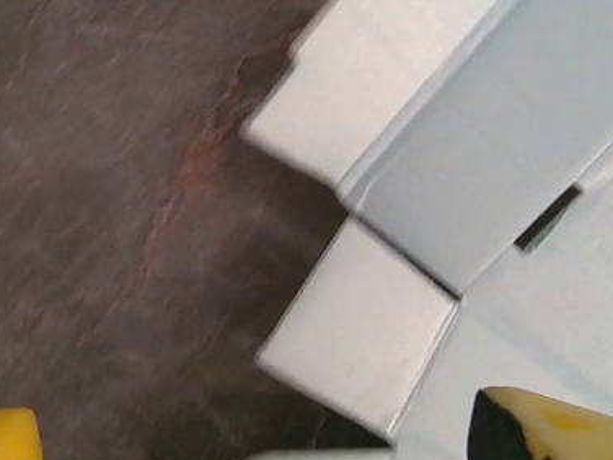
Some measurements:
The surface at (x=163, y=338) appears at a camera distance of 16.2 cm.
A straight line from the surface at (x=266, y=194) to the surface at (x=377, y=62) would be 5.7 cm long.
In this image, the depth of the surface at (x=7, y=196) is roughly 14.7 cm.
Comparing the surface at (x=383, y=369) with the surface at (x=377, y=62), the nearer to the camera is the surface at (x=377, y=62).
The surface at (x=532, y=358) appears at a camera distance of 16.7 cm.
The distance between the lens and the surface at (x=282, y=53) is 17.3 cm.
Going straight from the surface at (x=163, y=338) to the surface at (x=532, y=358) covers 9.2 cm.
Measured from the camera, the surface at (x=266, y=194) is 17.2 cm away.
